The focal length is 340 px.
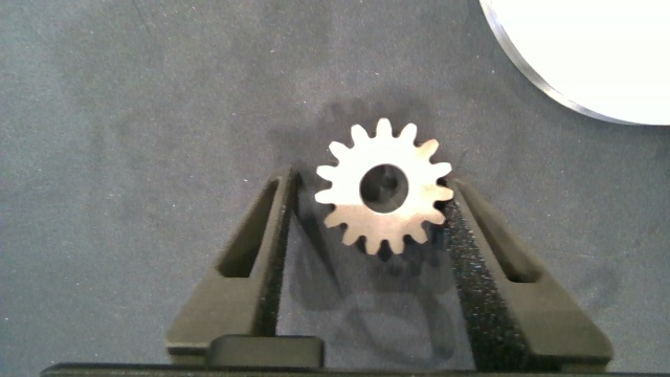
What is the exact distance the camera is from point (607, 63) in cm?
11.0

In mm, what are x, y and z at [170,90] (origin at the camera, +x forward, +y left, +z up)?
(123, 60, 36)

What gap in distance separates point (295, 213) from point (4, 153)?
4.42 inches

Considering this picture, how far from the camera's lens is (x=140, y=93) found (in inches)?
4.87

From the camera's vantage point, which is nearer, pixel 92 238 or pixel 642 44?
pixel 642 44

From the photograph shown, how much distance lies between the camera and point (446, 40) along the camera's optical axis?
0.12 metres

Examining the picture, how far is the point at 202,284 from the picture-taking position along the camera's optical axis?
0.244ft

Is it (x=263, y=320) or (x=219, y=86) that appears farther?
(x=219, y=86)

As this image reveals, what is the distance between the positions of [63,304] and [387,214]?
13.8 cm

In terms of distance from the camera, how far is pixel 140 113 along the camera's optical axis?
125mm

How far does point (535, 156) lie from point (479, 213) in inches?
1.90

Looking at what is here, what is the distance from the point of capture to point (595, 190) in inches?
5.09

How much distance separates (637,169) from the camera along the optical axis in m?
0.13

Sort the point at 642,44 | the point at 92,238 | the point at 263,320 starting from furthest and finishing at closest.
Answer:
the point at 92,238, the point at 642,44, the point at 263,320

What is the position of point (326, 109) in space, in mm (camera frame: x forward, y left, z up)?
(124, 3, 29)

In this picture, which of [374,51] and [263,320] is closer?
[263,320]

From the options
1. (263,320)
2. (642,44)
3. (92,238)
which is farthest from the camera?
(92,238)

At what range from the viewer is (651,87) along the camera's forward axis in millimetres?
110

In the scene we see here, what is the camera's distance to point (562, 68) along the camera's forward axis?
11.1 centimetres

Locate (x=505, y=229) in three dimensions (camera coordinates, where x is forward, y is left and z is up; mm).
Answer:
(91, -46, -11)

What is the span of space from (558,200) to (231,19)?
139mm

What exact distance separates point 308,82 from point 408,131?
4.1 centimetres

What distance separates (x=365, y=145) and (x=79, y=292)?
0.13 metres
